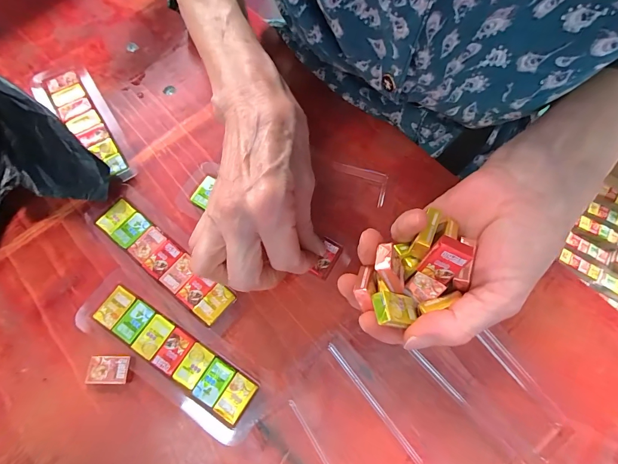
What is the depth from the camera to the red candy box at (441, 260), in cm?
16.8
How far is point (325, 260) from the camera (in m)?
0.238
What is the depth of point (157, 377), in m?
0.215
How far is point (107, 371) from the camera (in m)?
0.210
